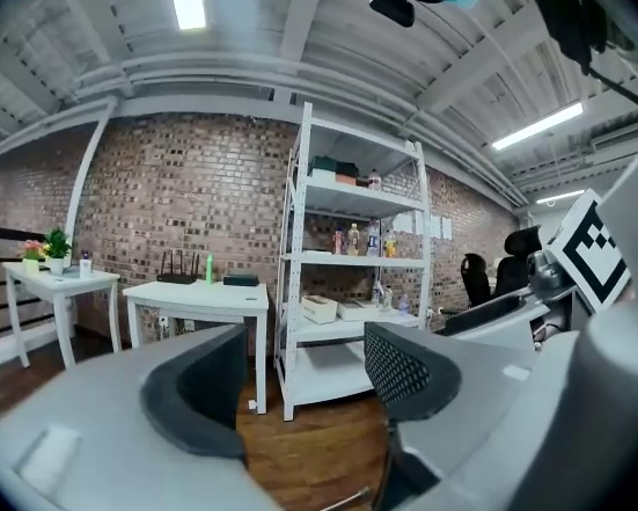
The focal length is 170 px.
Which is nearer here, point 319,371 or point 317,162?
point 317,162

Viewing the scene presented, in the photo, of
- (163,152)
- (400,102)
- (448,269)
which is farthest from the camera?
(448,269)

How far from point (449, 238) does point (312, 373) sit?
8.163 feet

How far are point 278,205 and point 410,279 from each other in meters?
1.67

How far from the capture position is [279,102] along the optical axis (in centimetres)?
142.7

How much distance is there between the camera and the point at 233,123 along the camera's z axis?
1.29 m

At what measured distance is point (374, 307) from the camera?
3.712 ft

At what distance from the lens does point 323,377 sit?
3.551 ft

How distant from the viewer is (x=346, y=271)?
1650 millimetres

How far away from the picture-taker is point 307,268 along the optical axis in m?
1.52

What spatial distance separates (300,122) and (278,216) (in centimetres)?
104.7

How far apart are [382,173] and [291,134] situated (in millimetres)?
980

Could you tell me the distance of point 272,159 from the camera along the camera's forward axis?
142.6 cm

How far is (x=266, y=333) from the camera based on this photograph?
1.43 metres

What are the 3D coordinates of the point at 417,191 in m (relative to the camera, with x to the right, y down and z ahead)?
(1.287, -0.810, 2.020)

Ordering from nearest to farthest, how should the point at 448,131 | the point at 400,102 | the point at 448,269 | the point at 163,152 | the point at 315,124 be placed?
the point at 315,124
the point at 163,152
the point at 400,102
the point at 448,131
the point at 448,269

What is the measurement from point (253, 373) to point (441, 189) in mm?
3191

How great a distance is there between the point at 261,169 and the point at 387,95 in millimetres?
1422

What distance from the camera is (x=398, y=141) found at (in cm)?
192.9

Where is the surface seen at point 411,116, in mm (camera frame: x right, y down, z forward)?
(1039, -1503, 1458)

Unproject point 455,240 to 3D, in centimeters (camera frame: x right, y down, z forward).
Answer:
(207.9, -19.7, 228.2)

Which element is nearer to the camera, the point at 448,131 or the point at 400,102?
the point at 400,102

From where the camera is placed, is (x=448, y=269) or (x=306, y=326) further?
(x=448, y=269)
